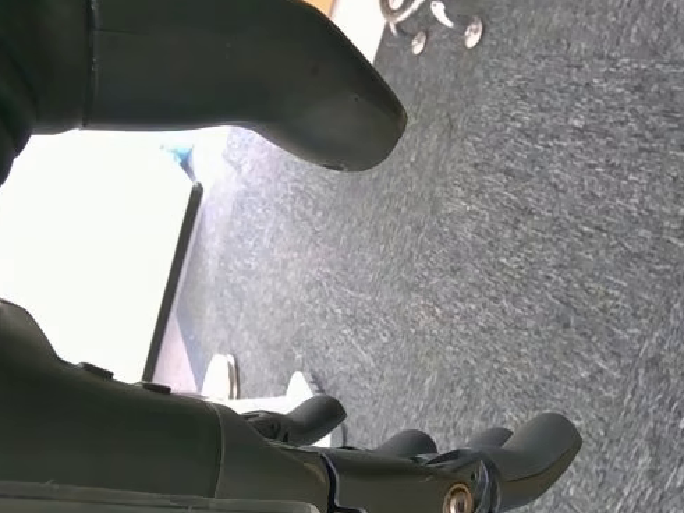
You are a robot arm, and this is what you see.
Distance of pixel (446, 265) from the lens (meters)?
It's 1.069 m away.
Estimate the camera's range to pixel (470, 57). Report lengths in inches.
Maybe 44.1 in.
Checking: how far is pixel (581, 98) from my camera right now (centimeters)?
About 84.1 cm.
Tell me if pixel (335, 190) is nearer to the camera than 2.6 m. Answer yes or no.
yes
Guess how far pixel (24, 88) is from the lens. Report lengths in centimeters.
That's 8.4 cm.
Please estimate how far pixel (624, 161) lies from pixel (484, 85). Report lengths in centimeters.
They're about 38.2 cm apart.
